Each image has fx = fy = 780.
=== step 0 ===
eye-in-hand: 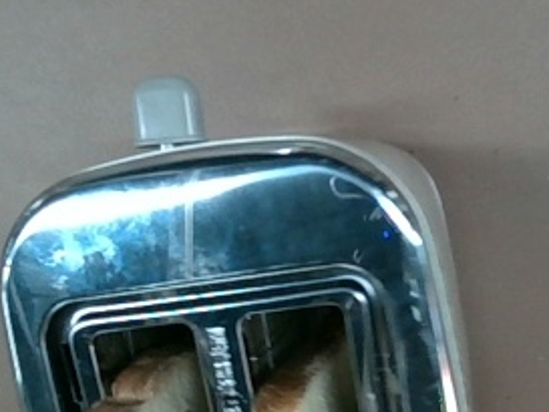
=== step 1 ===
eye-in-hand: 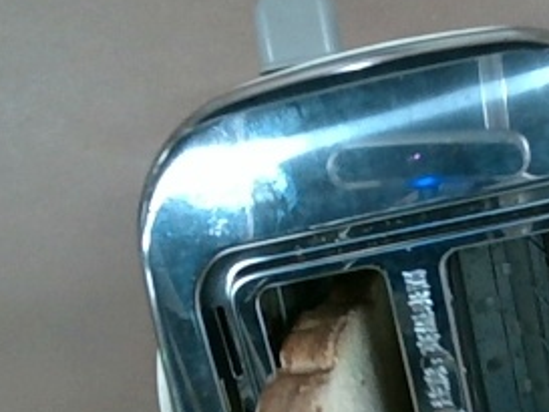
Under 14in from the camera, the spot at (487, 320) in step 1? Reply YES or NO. YES
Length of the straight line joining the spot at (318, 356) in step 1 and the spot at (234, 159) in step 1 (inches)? 2.2
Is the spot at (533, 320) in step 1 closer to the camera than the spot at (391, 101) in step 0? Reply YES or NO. YES
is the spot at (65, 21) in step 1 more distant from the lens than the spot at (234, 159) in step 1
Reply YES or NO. YES
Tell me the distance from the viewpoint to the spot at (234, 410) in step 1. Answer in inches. 8.7
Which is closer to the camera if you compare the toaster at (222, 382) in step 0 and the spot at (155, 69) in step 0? toaster at (222, 382) in step 0
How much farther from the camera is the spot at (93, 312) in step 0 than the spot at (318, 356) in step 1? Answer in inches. 2.5
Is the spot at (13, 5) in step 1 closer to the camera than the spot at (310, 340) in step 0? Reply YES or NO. NO
